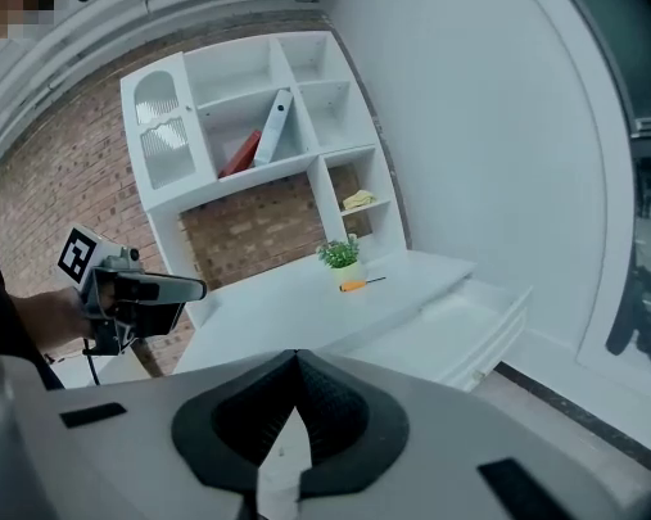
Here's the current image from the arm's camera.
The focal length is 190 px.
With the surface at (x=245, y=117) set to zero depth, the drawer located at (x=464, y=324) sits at -20.4 cm.
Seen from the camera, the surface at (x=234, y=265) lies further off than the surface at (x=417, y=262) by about 20.9 cm.
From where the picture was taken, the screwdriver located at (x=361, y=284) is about 67.0 cm away.
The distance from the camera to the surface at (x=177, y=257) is 66.0 cm.
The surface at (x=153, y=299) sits 16.9 cm from the camera.
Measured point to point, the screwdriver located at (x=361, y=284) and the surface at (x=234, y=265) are 65.7 cm apart.
